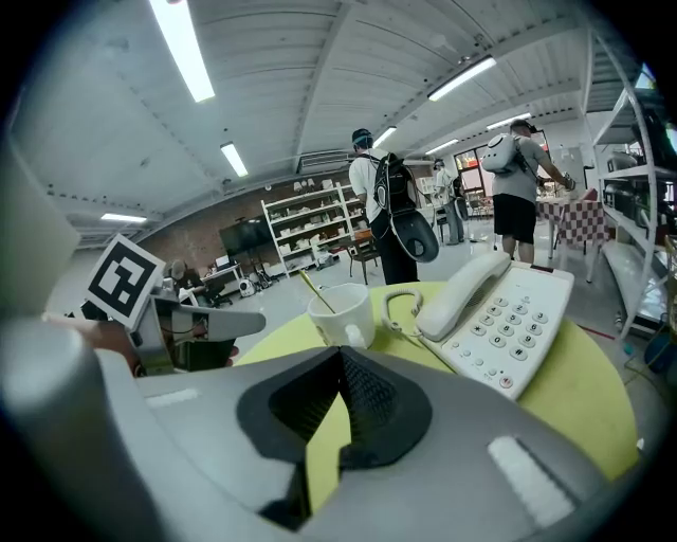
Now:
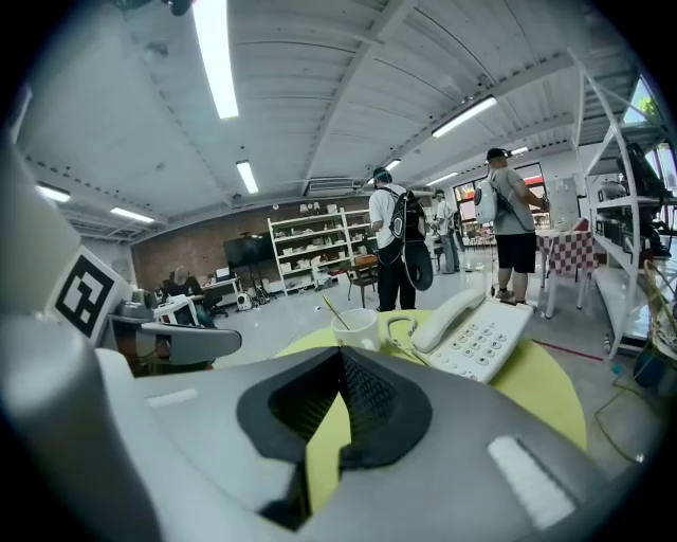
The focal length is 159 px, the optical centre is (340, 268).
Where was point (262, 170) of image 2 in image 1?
[250, 151]
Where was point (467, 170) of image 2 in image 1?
[467, 138]
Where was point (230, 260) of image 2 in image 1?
[228, 248]
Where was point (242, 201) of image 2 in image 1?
[233, 186]
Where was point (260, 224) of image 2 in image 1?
[255, 208]
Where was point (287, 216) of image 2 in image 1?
[281, 196]
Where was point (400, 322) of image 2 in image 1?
[401, 298]
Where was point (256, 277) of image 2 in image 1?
[256, 262]
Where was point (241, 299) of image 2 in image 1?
[244, 285]
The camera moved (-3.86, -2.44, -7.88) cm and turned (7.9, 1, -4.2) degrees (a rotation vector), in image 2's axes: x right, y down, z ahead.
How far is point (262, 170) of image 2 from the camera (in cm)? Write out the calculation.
Match in image 1: (250, 151)
Lens distortion: too large to triangulate
Estimated depth ~ 273.3 cm
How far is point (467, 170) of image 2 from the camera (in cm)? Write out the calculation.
Match in image 1: (467, 138)
Lens distortion: too large to triangulate
Estimated depth ~ 351.3 cm
